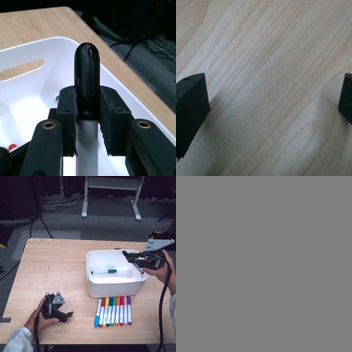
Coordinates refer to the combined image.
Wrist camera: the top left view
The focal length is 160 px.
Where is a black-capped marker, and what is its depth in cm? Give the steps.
Location: (87, 73)
Edges: (87, 43), (87, 119)
Span in the image = 119 − 43 = 76 px
Actual span ≈ 4.8 cm
Distance = focal length × actual span ÷ span in the image = 160 × 4.8 ÷ 76 = 10.1 cm
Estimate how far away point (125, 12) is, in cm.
155.3
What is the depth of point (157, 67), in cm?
164.6
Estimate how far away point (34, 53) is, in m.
0.260
